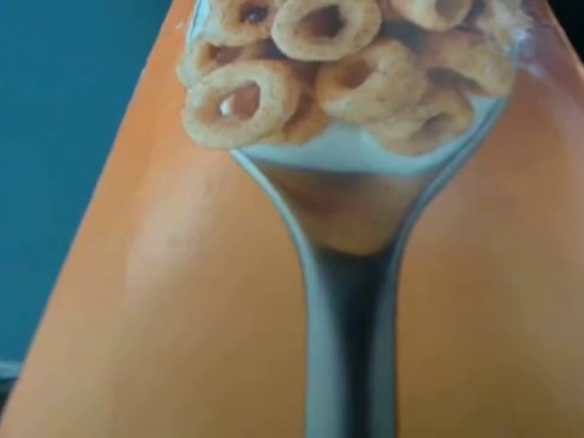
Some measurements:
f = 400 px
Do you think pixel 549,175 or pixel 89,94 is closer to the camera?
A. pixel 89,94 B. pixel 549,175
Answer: B. pixel 549,175
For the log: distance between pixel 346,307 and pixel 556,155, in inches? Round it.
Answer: 2 inches
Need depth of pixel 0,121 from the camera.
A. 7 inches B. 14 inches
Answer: B. 14 inches
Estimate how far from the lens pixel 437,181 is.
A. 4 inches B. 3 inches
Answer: B. 3 inches
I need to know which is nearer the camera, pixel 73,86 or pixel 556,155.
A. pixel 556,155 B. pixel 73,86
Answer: A. pixel 556,155
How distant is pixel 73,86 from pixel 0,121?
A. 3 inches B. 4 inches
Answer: A. 3 inches
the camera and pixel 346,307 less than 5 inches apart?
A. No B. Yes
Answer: B. Yes
